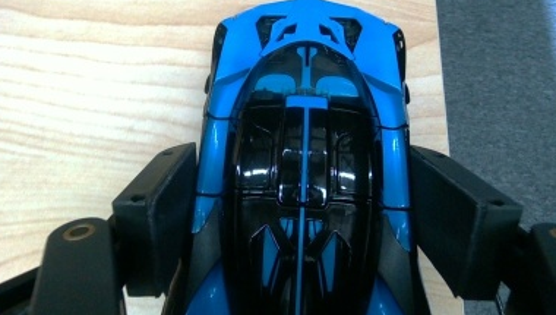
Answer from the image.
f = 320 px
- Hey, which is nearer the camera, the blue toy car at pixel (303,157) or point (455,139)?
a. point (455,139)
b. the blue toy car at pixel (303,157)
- b
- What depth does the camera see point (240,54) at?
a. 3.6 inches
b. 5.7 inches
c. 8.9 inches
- a
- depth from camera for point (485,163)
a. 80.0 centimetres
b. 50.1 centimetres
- a
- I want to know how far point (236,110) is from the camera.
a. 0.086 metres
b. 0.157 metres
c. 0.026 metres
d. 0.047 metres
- a
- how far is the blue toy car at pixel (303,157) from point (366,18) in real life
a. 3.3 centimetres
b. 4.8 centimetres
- b
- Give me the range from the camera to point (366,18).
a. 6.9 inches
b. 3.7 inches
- b
